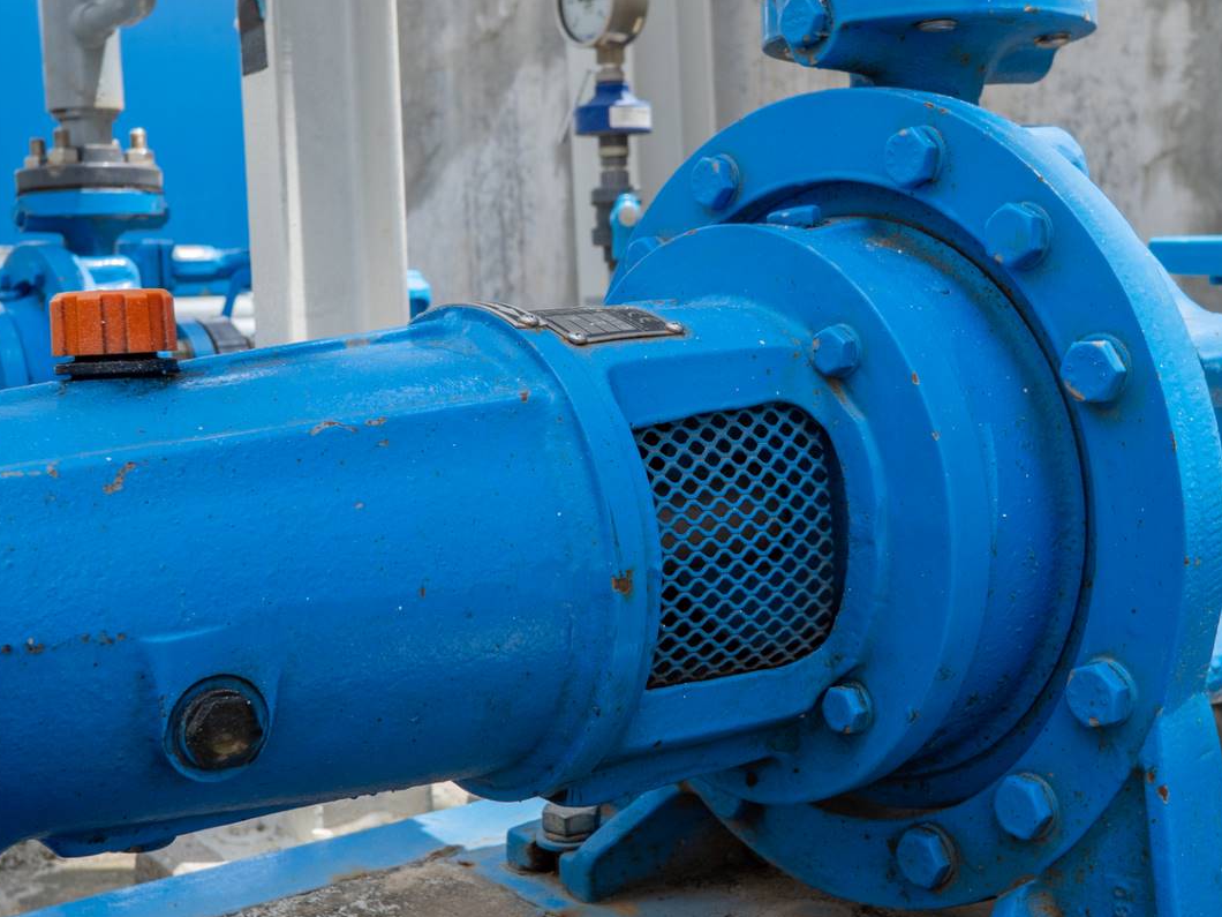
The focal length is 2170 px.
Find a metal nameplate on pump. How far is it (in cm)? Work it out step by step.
Location: (587, 322)
Endpoints: (469, 303), (684, 331)
Span in the image = √((684 - 469)² + (331 - 303)²) = 217 px
Actual span ≈ 9.2 cm
Distance = focal length × actual span / span in the image = 2170 × 9.2 / 217 = 92.0 cm
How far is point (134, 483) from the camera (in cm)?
81.6
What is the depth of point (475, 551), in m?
0.849
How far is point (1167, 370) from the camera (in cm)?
91.6
